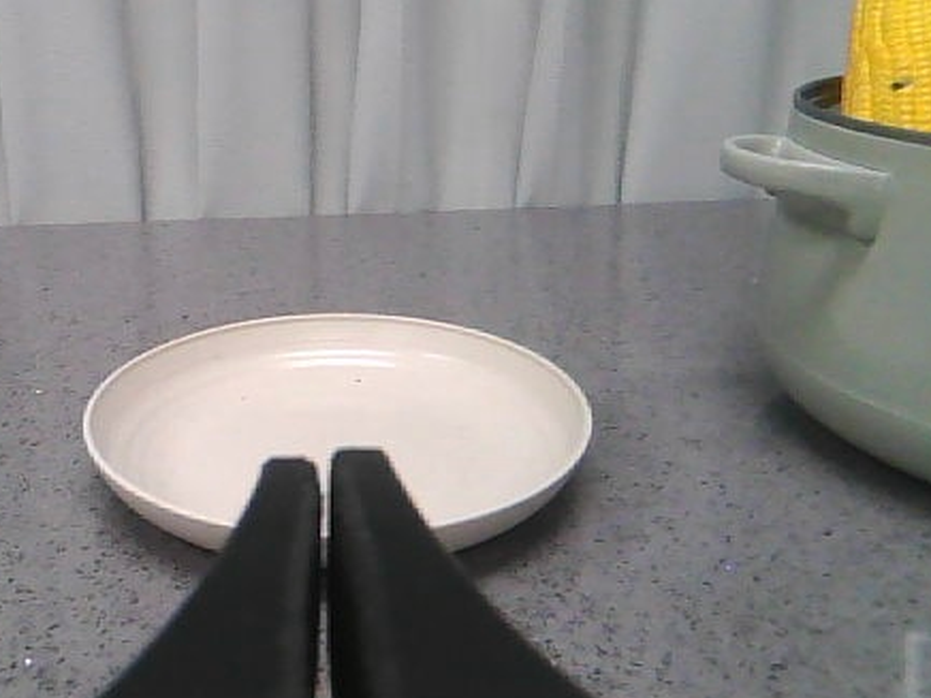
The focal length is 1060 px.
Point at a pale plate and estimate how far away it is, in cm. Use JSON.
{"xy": [483, 430], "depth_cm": 44.0}
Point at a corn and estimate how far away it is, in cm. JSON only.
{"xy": [910, 80], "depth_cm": 42.5}
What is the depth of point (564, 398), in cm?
42.8
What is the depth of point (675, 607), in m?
0.337
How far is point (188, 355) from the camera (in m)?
0.483
